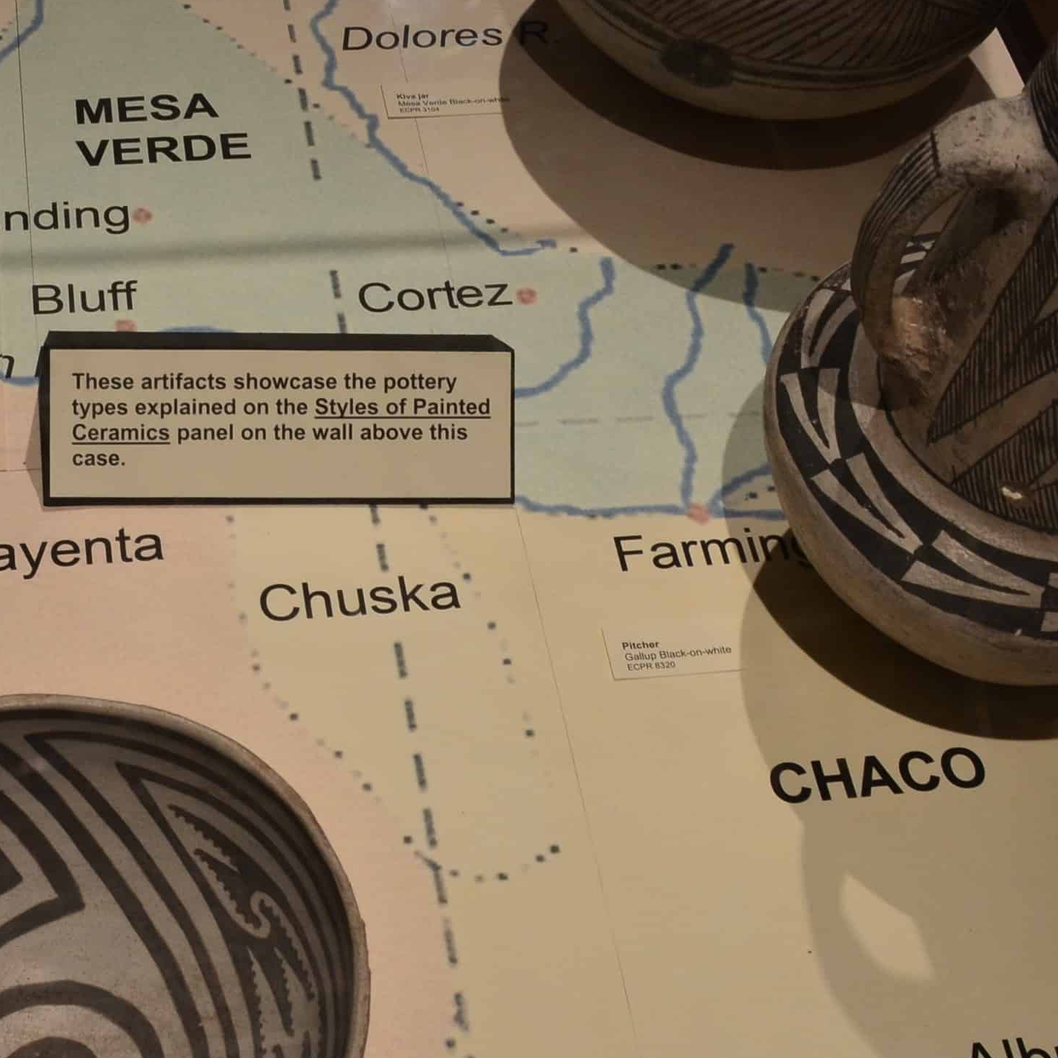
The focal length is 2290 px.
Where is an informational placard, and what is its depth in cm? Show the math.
Pixel: (277, 419)
Endpoints: (40, 414), (514, 419)
Span in pixels = √((514 - 40)² + (419 - 414)²) = 474 px
Real span ≈ 16.6 cm
Distance = focal length · real span / span in pixels = 2290 · 16.6 / 474 = 80.2 cm
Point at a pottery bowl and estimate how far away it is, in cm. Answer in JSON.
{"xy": [46, 997], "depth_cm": 69.7}
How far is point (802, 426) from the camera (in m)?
0.74
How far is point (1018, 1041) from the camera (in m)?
0.70
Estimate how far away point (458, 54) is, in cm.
95.4
